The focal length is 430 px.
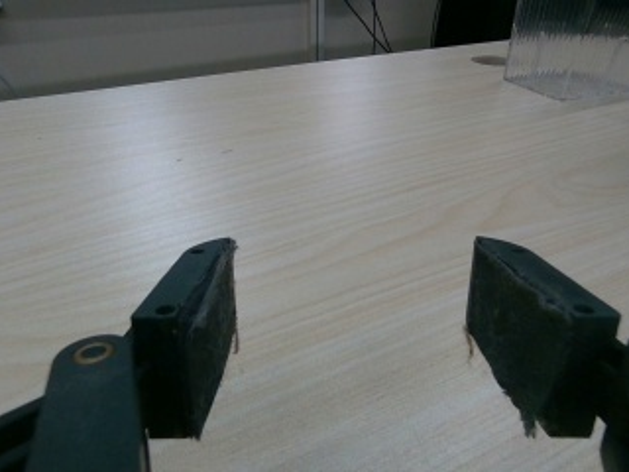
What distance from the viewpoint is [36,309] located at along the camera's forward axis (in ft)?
0.58

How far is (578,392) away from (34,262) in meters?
0.22

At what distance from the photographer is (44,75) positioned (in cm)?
131.8

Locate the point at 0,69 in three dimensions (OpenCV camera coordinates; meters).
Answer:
(-0.929, -0.493, 1.263)

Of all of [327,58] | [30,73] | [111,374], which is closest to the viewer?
[111,374]

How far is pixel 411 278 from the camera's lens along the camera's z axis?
19.4 cm

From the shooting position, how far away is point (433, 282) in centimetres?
19.2

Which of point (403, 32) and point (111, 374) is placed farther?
point (403, 32)

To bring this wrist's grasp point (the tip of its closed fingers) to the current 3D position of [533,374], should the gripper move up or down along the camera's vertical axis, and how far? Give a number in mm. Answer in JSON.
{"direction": "down", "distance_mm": 17}

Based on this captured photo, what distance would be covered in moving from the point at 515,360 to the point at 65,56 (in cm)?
158.2

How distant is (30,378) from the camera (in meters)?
0.15

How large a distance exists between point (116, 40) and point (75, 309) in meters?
1.44

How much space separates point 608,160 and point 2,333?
1.188ft

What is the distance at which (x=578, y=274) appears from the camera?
0.20 meters

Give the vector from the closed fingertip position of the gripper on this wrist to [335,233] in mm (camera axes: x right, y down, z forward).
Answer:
(0, -9, 110)

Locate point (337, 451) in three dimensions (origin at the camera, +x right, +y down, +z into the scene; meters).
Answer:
(0.007, 0.066, 0.130)

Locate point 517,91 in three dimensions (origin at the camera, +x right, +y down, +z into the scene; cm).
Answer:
(20.0, -14.2, 41.6)

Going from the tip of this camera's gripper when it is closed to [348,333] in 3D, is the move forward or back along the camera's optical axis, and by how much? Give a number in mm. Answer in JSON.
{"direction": "forward", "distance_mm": 55}

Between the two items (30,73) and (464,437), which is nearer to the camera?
(464,437)

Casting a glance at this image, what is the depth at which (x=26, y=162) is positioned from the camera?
0.29 m

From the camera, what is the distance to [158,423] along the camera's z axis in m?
0.07

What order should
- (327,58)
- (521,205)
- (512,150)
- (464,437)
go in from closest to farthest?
(464,437), (521,205), (512,150), (327,58)

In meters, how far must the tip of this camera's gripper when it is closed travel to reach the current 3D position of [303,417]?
0.06

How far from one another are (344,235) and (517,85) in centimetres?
31.7

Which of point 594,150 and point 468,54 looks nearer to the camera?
point 594,150

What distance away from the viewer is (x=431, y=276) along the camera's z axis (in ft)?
0.64

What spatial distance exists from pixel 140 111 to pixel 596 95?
41.3 centimetres
